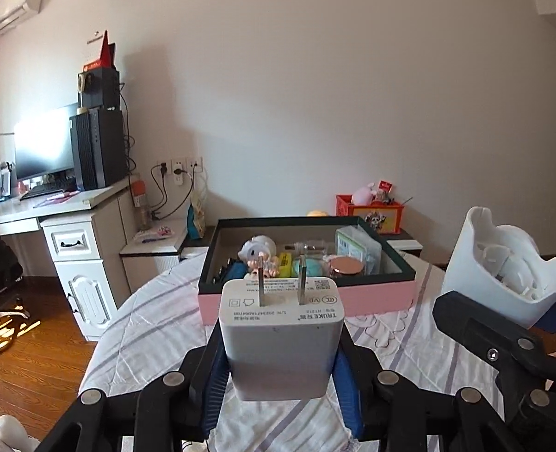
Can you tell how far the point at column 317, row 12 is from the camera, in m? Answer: around 1.26 m
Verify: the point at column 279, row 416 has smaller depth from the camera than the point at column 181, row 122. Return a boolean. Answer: true
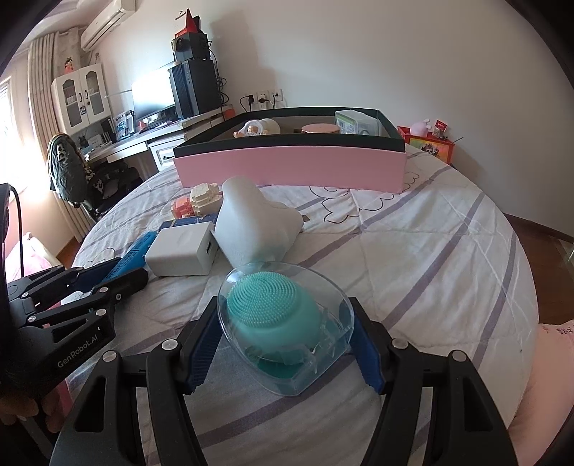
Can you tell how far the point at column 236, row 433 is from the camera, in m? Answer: around 0.07 m
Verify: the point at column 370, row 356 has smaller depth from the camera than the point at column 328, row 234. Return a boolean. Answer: true
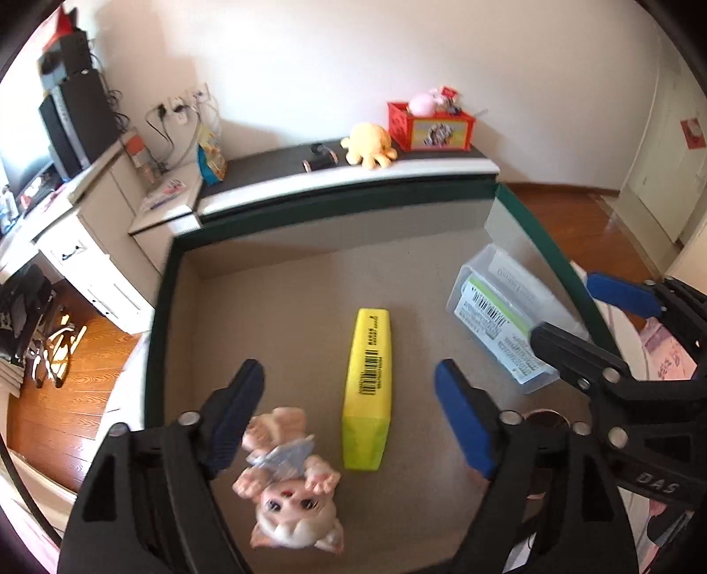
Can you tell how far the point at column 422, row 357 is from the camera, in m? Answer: around 0.17 m
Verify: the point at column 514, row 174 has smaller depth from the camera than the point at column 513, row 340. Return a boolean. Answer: false
